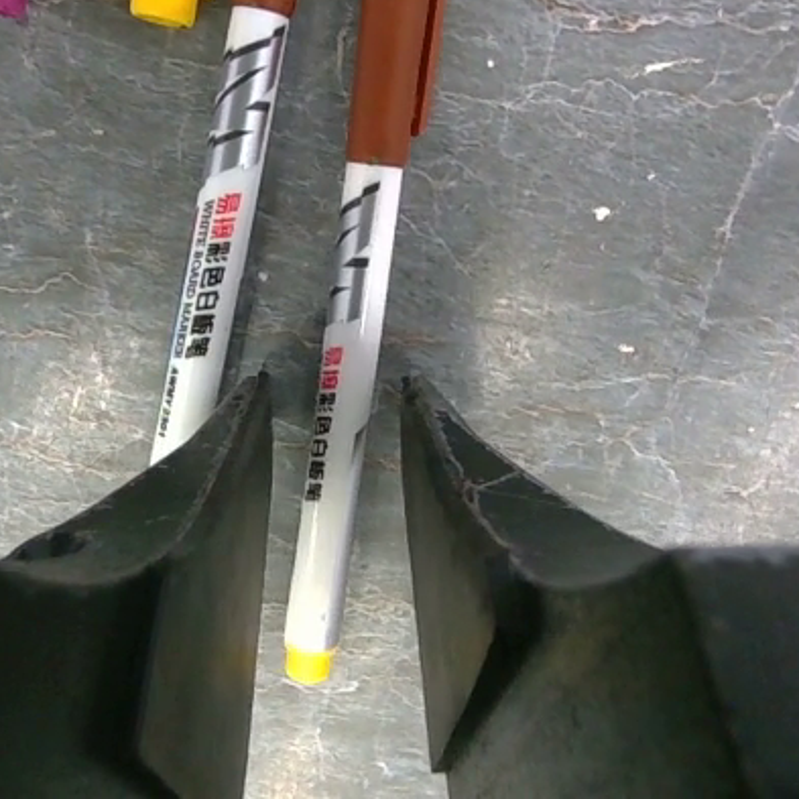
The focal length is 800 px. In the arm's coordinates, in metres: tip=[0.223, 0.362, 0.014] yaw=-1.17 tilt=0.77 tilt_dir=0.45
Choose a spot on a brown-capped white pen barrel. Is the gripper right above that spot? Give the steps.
Brown-capped white pen barrel: at (356, 261)
Where the gripper would land: (335, 403)
Error right in the image ≈ 0.004 m
Error up in the image ≈ 0.027 m
Image right, in the arm's axes = (cos(yaw), sin(yaw)) = (cos(-1.17), sin(-1.17)) = (0.390, -0.921)
Image up, in the arm's axes = (-sin(yaw), cos(yaw)) = (0.921, 0.390)
Move = error right · image right + error up · image up = 0.004 · (0.390, -0.921) + 0.027 · (0.921, 0.390) = (0.026, 0.007) m
Goal = tip + move = (0.223, 0.362) + (0.026, 0.007) = (0.249, 0.369) m
Length of the move = √(0.026² + 0.007²) = 0.027 m
Lined up (within 0.02 m)? 0.027 ≥ 0.02, so no
